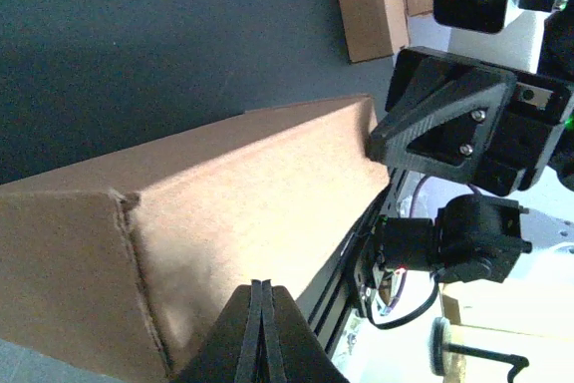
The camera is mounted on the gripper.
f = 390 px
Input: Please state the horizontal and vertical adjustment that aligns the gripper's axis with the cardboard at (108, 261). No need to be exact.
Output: The move is 35 millimetres to the left and 14 millimetres up.
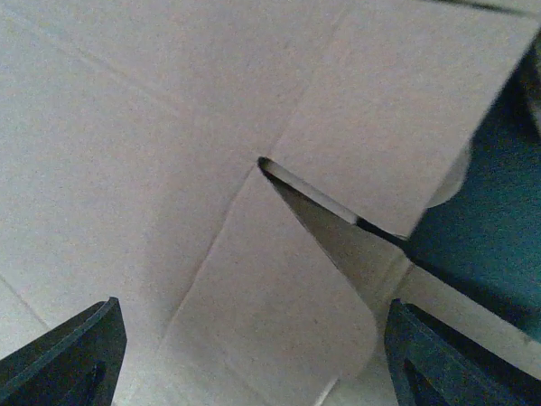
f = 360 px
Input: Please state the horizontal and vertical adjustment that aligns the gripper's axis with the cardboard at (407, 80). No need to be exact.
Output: The move is 37 millimetres to the right and 60 millimetres up.
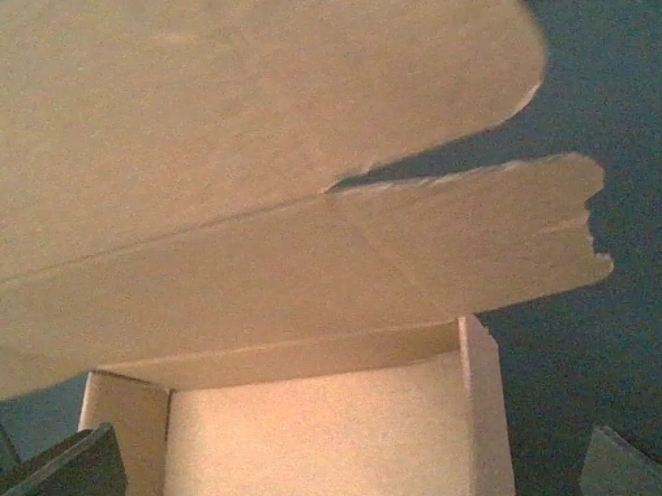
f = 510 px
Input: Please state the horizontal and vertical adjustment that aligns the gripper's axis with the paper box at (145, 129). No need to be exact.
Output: The move is 36 millimetres to the left and 57 millimetres up.
